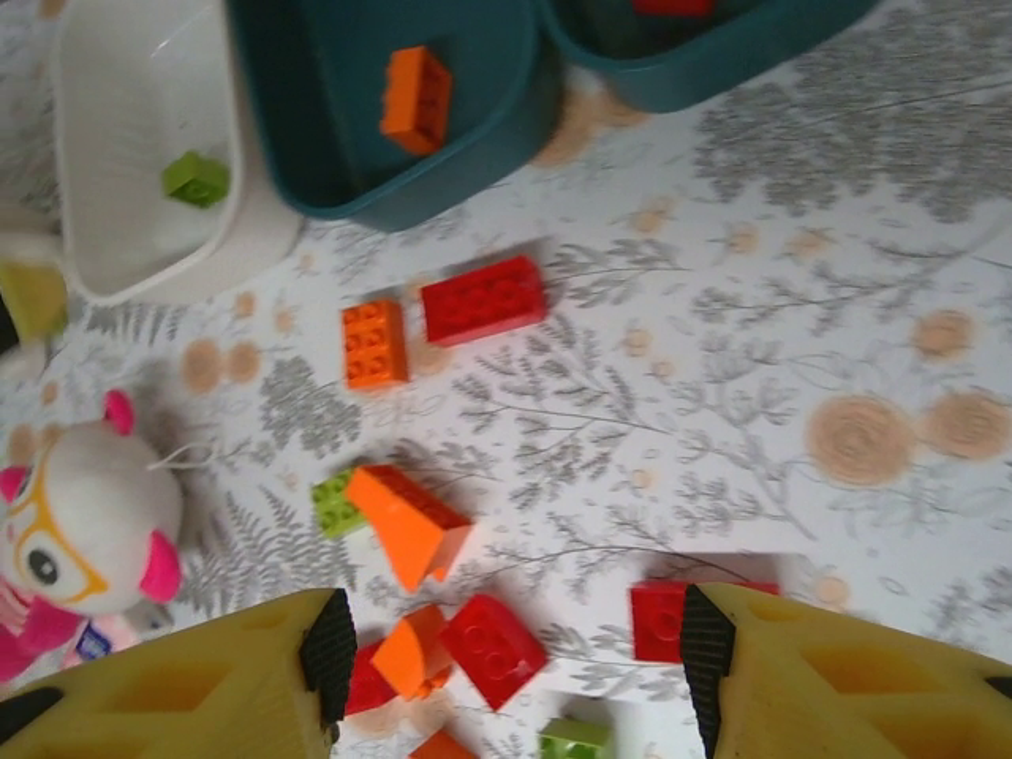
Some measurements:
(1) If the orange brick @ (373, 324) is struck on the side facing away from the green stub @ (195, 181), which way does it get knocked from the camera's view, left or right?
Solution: Left.
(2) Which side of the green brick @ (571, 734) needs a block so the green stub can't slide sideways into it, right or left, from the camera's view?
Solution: Left.
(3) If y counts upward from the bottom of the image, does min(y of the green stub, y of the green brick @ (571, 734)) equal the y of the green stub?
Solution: No.
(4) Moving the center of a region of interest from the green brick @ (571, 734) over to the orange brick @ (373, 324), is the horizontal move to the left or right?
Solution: Left.
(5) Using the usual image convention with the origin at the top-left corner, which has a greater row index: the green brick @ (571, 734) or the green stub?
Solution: The green brick.
